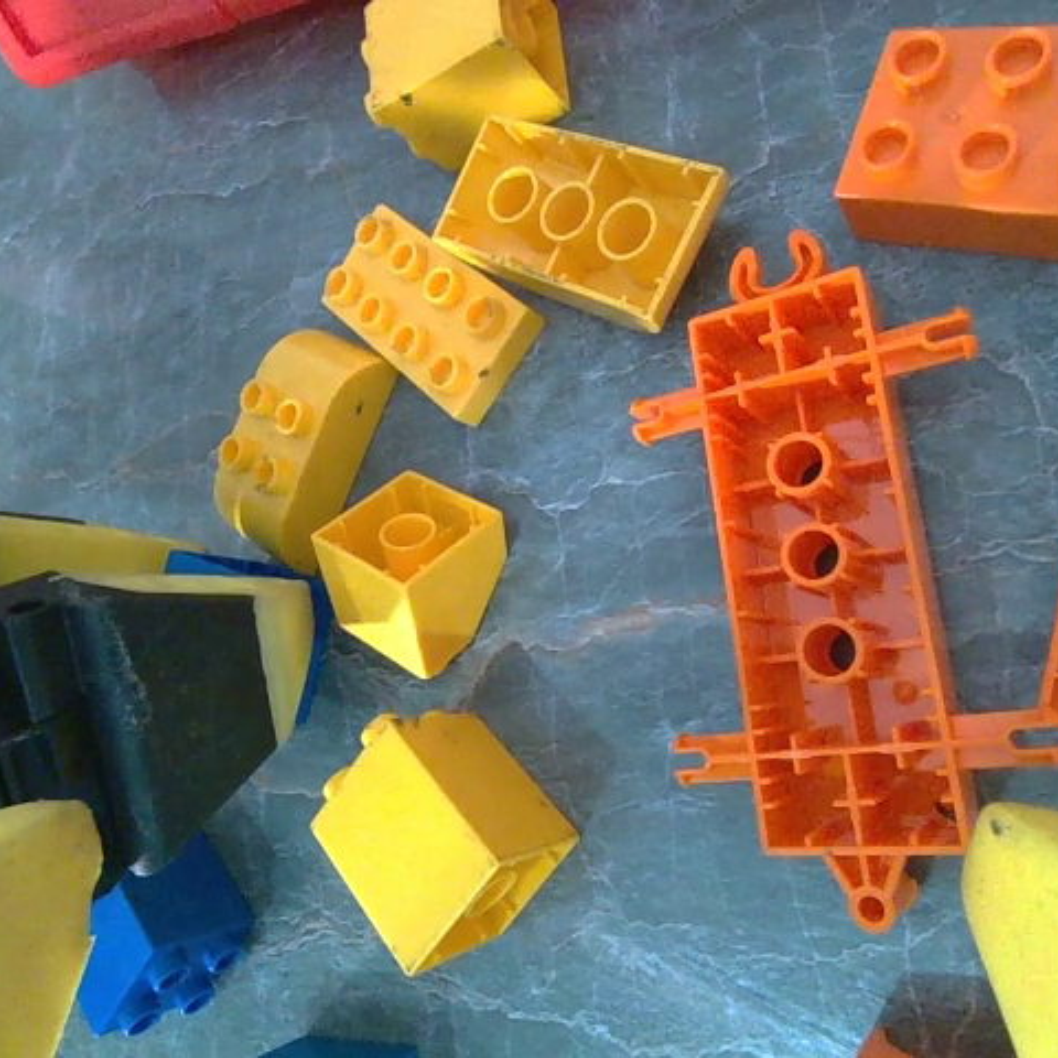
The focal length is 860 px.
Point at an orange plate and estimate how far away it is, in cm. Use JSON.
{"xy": [1003, 142], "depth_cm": 14.0}
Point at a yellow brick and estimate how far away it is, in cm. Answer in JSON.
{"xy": [594, 221], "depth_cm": 18.0}
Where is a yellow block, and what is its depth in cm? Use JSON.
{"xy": [441, 836], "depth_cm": 16.5}
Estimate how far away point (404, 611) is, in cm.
18.4
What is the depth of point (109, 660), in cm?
15.8
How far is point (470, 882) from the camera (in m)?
0.160
